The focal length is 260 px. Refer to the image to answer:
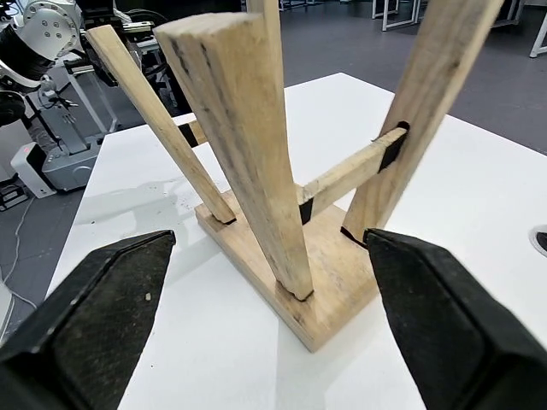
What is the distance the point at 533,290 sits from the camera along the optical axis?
0.747 feet

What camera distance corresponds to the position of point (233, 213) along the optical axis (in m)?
0.33

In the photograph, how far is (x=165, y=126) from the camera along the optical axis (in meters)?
0.24

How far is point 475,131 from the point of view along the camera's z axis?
416 millimetres

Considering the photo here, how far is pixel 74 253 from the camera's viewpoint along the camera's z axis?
0.37 metres

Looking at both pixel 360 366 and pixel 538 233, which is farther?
pixel 538 233

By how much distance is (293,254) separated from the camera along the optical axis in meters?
0.17

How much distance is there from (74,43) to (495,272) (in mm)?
551

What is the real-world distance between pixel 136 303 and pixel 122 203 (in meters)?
0.43

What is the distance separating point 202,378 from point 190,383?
11 mm

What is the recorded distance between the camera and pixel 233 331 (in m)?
0.24

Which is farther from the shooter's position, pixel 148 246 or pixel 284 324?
pixel 284 324

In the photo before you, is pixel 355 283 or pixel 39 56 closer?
pixel 355 283

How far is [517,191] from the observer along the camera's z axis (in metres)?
0.31

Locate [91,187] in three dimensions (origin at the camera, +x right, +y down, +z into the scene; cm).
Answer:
(-35.0, -6.7, 50.8)

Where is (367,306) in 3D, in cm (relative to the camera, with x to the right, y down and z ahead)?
(8.9, 7.7, 23.7)

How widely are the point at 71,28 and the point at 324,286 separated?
0.43m

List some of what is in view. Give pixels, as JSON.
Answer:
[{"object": "crossbar", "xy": [342, 176]}]
